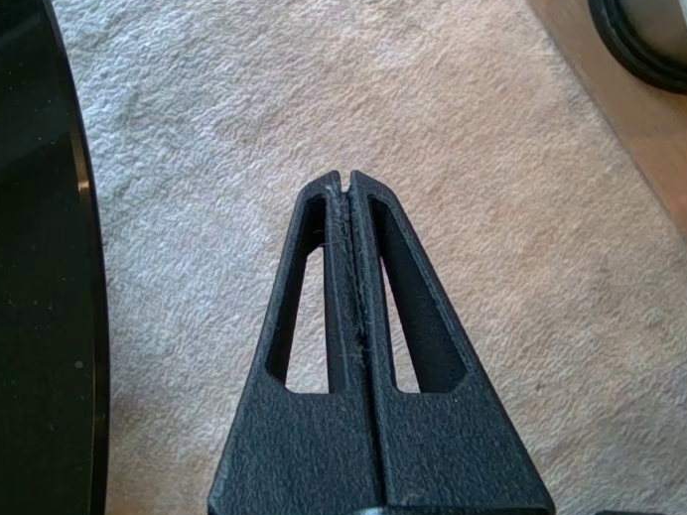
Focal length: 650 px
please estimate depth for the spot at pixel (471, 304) I'd estimate 678 millimeters.
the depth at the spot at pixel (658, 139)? Roughly 719 millimeters.
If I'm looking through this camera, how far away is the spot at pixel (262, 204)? 664 millimeters.
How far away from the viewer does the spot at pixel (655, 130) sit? 719 millimeters from the camera.
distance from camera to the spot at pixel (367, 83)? Approximately 685 millimeters.
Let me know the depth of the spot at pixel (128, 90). About 657 millimeters.
